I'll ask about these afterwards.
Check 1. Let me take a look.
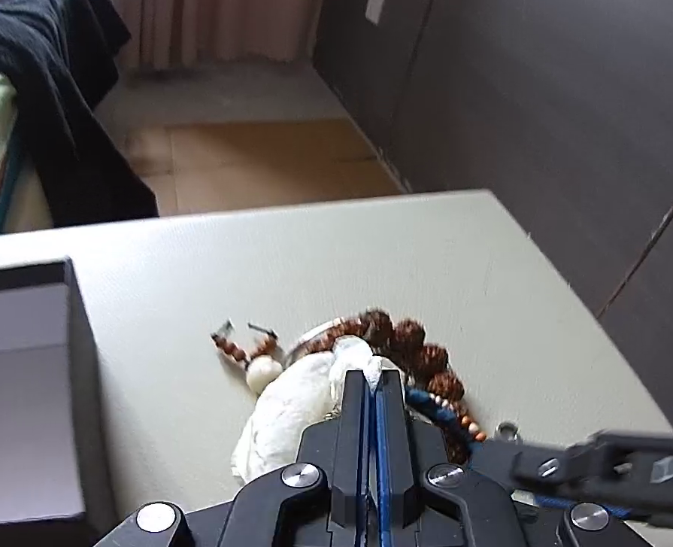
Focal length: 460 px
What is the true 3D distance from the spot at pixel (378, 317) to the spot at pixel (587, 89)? about 23.9 inches
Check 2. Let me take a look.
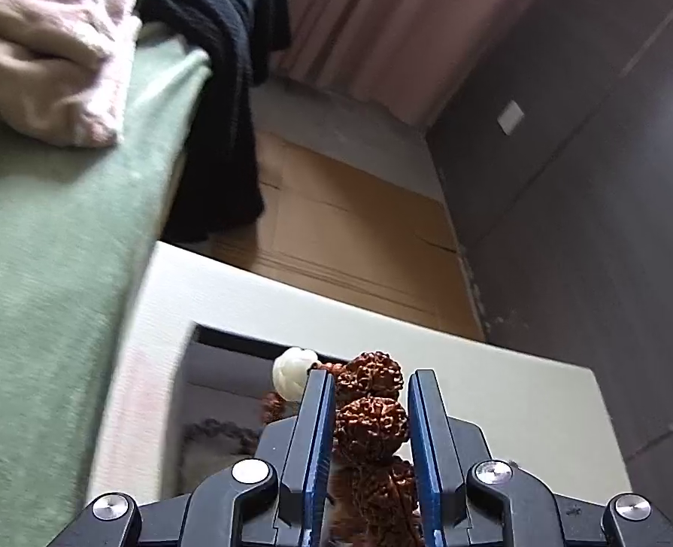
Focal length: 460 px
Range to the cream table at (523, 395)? about 14.6 inches
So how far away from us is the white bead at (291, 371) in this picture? about 5.7 inches
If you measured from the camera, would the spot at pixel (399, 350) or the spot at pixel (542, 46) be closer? the spot at pixel (399, 350)
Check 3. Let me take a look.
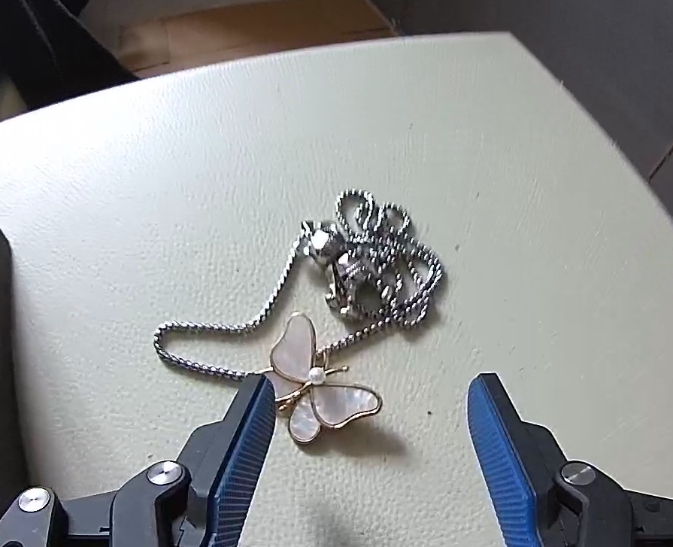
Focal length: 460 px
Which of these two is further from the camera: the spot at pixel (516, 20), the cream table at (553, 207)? the spot at pixel (516, 20)
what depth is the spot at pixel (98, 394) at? about 5.4 inches
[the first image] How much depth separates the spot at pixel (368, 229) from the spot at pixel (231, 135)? about 35.6 inches
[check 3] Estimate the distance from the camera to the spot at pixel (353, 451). about 5.4 inches
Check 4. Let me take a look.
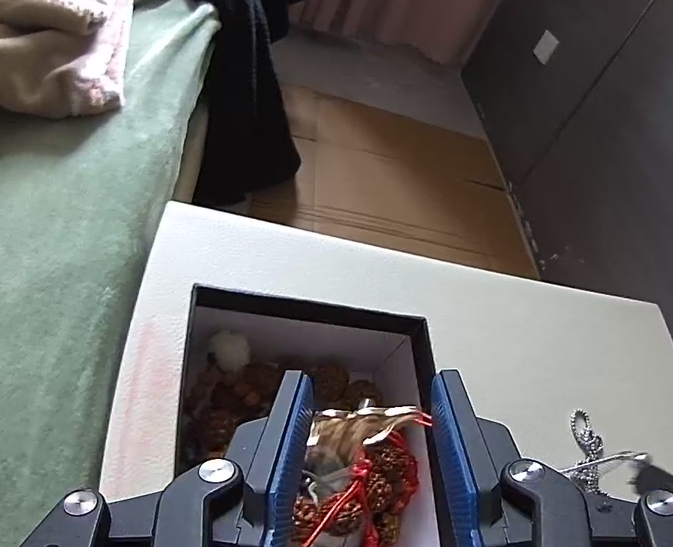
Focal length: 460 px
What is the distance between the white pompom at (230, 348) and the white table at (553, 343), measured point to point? about 9.1 inches
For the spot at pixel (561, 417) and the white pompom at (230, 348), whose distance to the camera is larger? the spot at pixel (561, 417)
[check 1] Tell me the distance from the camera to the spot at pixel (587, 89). about 23.9 inches
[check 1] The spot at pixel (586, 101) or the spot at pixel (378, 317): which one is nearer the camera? the spot at pixel (378, 317)
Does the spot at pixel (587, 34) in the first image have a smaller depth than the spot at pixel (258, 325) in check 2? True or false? false
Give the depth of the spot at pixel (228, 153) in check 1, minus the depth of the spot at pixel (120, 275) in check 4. 35.8 inches
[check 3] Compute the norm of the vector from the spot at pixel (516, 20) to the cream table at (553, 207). about 25.8 inches
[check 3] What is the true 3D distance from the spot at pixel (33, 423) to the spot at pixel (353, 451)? about 4.4 inches
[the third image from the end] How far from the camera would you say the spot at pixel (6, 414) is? about 7.2 inches
